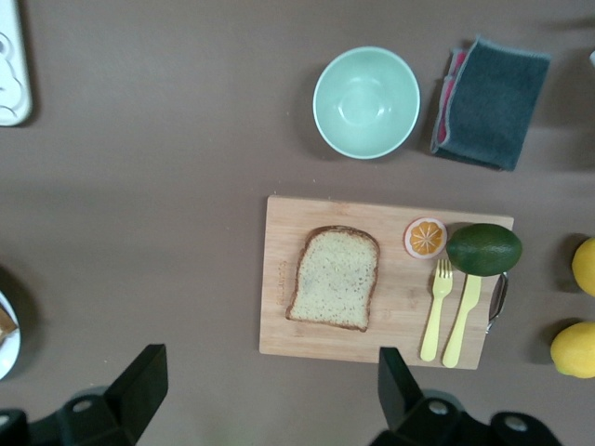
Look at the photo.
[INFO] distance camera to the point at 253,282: 52 centimeters
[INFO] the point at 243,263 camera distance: 51 centimeters
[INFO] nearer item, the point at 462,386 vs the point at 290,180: The point at 290,180
